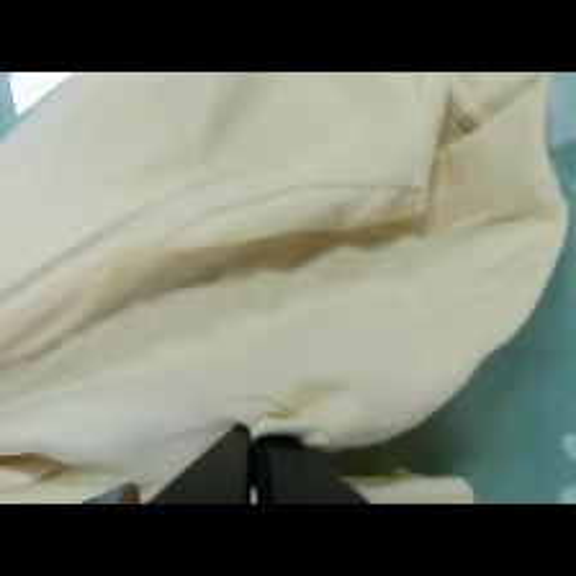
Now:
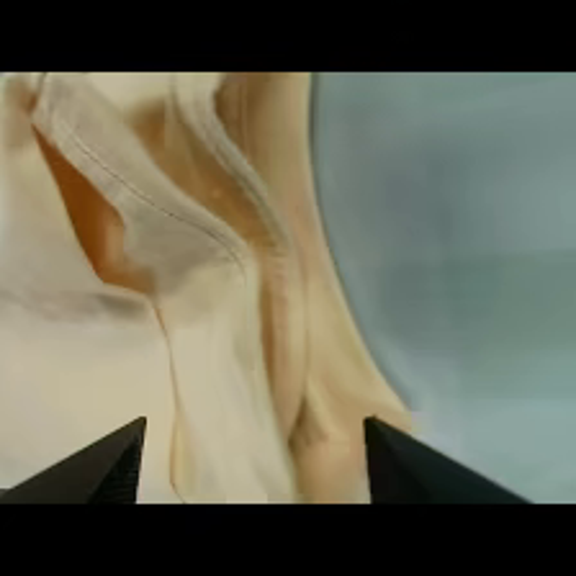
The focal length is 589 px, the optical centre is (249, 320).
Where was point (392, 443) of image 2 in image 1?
on the gripper
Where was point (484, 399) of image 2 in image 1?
out of view
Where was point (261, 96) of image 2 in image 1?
out of view
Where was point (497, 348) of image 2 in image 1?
out of view
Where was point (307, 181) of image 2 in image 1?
out of view
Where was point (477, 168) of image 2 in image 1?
out of view
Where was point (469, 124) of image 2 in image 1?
out of view
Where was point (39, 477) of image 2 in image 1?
on the gripper
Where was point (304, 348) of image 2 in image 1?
out of view
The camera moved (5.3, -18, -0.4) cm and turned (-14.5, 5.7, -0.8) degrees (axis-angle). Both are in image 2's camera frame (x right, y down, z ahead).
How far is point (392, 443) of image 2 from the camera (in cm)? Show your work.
Match in image 1: it moves with the camera, so can't triangulate
Estimated depth: about 17.0 cm
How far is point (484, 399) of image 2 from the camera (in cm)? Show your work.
Match in image 1: out of view, so can't triangulate
Estimated depth: about 18.1 cm
